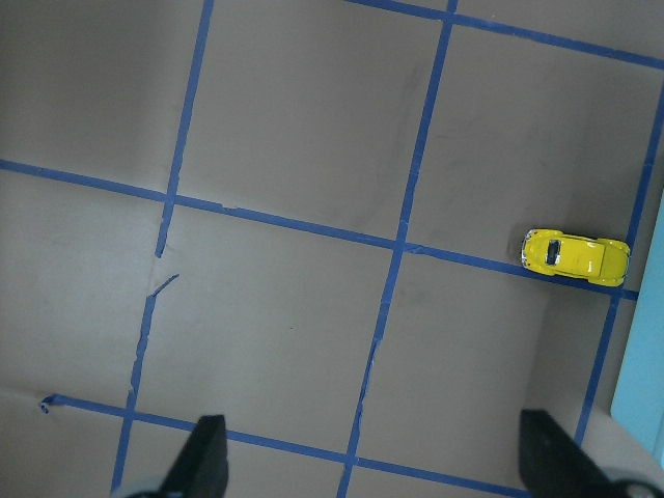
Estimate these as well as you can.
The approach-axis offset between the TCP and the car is 32 centimetres.
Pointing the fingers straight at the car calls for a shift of 21 centimetres to the right and 2 centimetres up.
